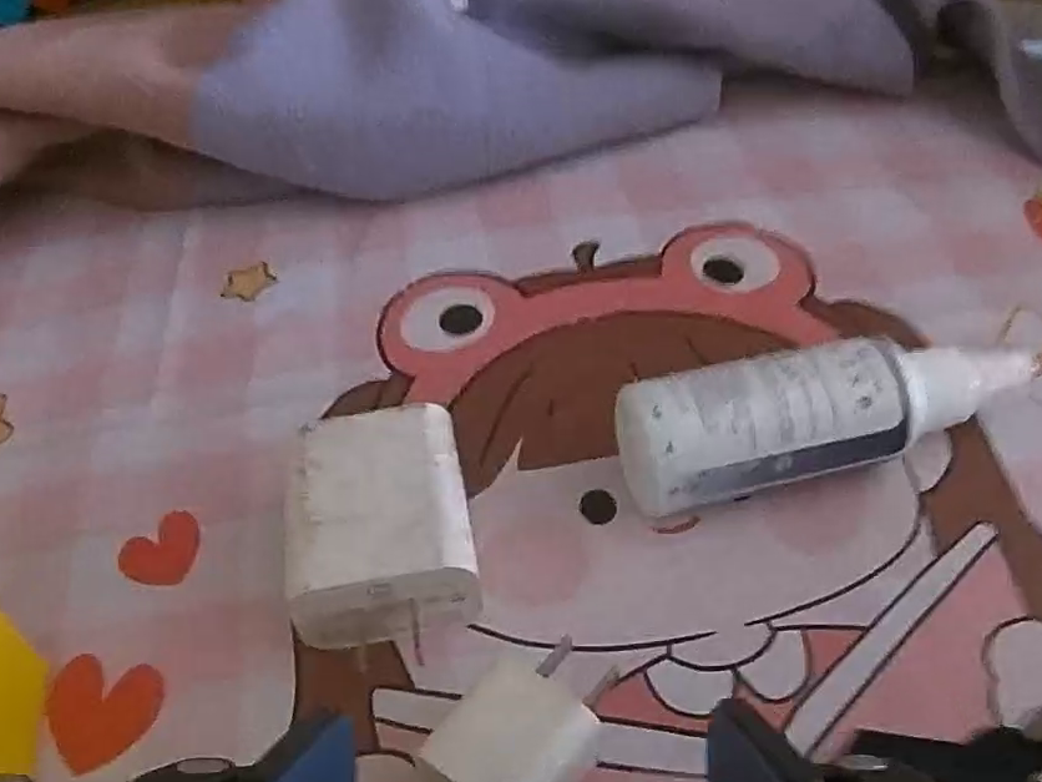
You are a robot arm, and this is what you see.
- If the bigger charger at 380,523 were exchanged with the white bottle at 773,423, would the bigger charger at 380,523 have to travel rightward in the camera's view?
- Yes
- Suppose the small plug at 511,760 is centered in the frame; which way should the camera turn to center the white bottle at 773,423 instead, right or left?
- Right
